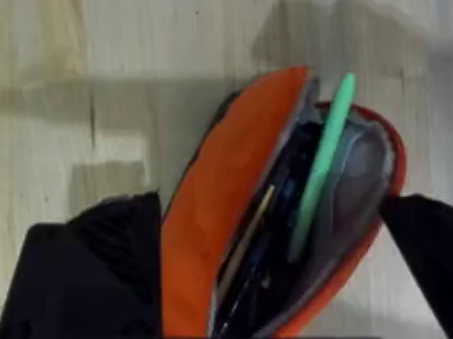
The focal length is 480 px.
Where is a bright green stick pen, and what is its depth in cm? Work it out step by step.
Location: (324, 158)
Endpoints: (288, 261), (351, 73)
Size in the image = √((351 - 288)² + (261 - 73)²) = 198 px
Physical size ≈ 11.3 cm
Depth = focal length · physical size / size in the image = 480 · 11.3 / 198 = 27.4 cm
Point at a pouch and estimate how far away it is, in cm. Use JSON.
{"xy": [274, 213], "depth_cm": 28.7}
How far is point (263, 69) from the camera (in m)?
0.324
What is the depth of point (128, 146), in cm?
32.5
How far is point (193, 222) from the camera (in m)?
0.240
